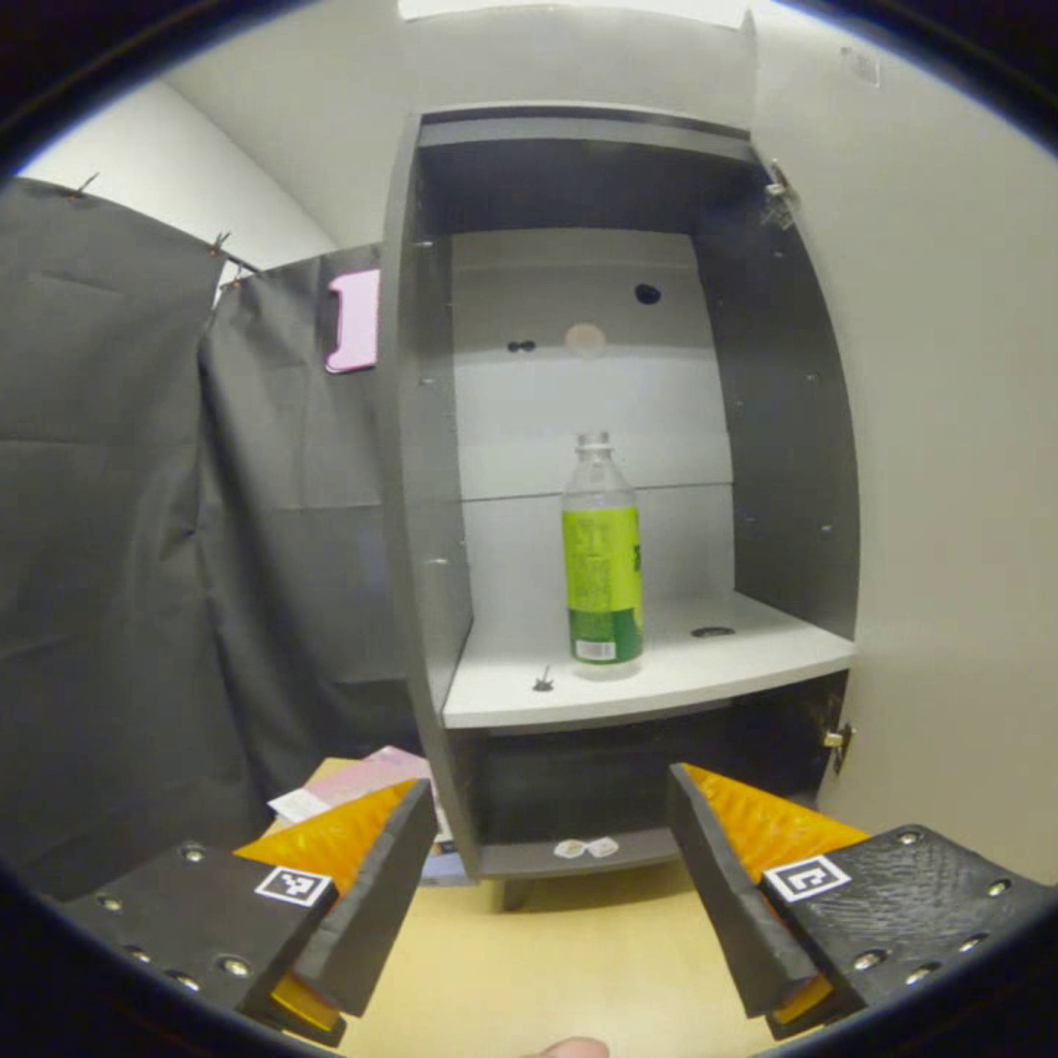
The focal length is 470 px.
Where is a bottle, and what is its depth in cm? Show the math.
Location: (597, 497)
Opposite edges: (566, 557), (638, 552)
Size in the image = √((638 − 566)² + (557 − 552)²) = 72 px
True size ≈ 5.8 cm
Depth = focal length × true size ÷ size in the image = 470 × 5.8 ÷ 72 = 37.9 cm
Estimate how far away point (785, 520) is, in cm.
49.8
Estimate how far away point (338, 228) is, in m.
2.318
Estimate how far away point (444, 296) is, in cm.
51.2
